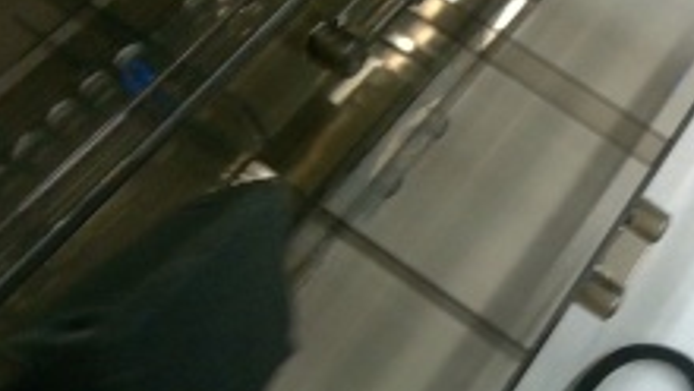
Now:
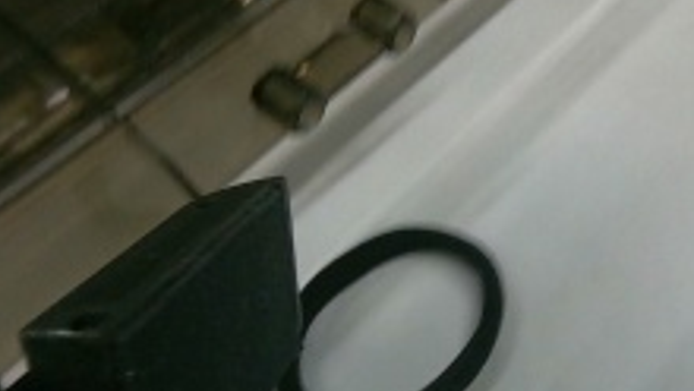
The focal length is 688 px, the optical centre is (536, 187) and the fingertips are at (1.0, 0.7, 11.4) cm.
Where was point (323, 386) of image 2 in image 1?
out of view
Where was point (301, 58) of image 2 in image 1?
[591, 259]
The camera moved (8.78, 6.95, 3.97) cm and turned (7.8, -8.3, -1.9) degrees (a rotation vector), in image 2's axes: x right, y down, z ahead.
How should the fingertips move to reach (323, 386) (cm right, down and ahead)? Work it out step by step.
Same point in image 1: out of view, so can't triangulate
Depth by eye ≈ 14.6 cm
Right of the camera = (x − centre x) × depth ÷ focal length = (323 − 536) × 14.6 ÷ 688 = -4.5 cm
Down from the camera = (y − centre y) × depth ÷ focal length = (386 − 187) × 14.6 ÷ 688 = 4.2 cm
Offset = (right, down, depth) − fingertips = (-4.5, 4.2, 14.6) − (1.0, 0.7, 11.4) = (-5.5, 3.5, 3.2) cm
Is that point where the fingertips would close? no
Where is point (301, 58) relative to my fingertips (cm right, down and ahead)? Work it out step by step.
Same point in image 1: (591, 259)
Lens distortion: small
With the camera's turn undone = (591, 259) rotated by (-7.8, 8.3, 1.9) degrees = (692, 362)
Disparity in x = 692 − 301 = 391 px
Pixels from centre = 692 − 536 = 156 px
Depth = (focal length × move right − pixels from centre × move ahead) ÷ disparity = (688 × 8.78 − 156 × 3.97) ÷ 391 = (6040.64 − 619.32) ÷ 391 = 5421.32 ÷ 391 = 13.9 cm
Right of the camera = (x − centre x) × depth ÷ focal length = (301 − 536) × 13.9 ÷ 688 = -4.7 cm
Down from the camera = (y − centre y) × depth ÷ focal length = (58 − 187) × 13.9 ÷ 688 = -2.6 cm
Offset = (right, down, depth) − fingertips = (-4.7, -2.6, 13.9) − (1.0, 0.7, 11.4) = (-5.7, -3.3, 2.5) cm
Is that point where the fingertips would close? no
